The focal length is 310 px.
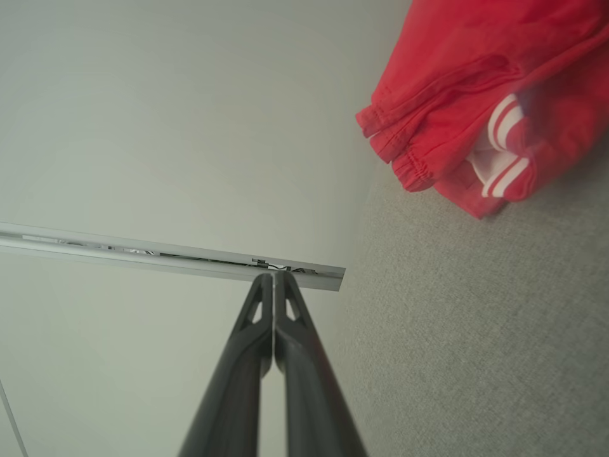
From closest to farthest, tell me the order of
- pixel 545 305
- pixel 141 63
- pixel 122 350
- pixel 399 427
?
pixel 545 305, pixel 399 427, pixel 141 63, pixel 122 350

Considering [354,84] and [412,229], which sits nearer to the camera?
[412,229]

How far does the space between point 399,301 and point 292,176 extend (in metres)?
0.466

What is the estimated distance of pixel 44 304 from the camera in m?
0.723

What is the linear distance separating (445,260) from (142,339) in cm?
83.0

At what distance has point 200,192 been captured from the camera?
69.8 centimetres

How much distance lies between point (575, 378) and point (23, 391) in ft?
4.089

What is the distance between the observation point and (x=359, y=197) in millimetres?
737

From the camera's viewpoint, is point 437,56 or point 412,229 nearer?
point 437,56

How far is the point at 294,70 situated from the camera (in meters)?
0.631

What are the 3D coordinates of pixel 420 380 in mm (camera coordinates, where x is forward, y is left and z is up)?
(244, -90, -119)

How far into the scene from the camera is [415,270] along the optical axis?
0.930ft

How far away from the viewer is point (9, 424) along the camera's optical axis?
82.9cm

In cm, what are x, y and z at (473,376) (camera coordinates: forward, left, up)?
(19.8, -10.6, -9.3)

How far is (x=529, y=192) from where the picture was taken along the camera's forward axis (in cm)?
16.6

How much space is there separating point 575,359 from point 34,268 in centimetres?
95.9

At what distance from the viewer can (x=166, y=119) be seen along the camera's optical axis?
635mm

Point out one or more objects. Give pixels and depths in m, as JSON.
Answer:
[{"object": "garment", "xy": [488, 95], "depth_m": 0.198}]
